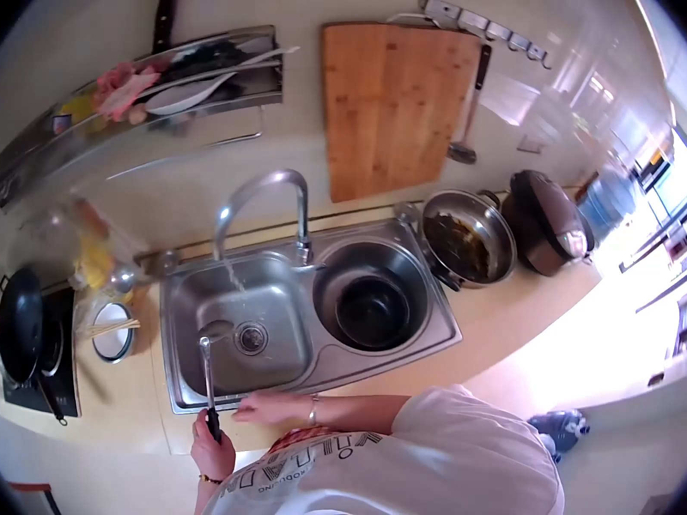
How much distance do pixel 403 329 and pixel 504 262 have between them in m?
0.396

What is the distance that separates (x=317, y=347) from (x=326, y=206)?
0.357 meters

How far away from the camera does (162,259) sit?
0.628 m

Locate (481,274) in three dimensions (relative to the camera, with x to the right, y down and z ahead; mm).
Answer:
(424, 51, 738)

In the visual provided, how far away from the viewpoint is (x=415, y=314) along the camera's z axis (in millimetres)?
736

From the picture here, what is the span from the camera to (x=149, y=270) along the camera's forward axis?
0.613 metres

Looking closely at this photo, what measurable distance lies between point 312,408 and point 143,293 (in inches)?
22.35

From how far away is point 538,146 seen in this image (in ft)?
2.509

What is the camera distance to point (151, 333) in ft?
1.783

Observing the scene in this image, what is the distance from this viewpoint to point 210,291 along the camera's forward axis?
80.1cm

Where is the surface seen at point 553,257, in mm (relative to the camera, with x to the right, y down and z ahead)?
(663, 0, 642)

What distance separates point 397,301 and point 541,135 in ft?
3.906

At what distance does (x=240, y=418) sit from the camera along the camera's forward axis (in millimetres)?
381

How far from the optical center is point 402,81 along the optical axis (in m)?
0.418

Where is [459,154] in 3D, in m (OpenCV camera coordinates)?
(0.331, -0.294, 0.667)

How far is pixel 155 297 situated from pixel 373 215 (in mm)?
696

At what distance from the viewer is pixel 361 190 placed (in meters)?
0.672
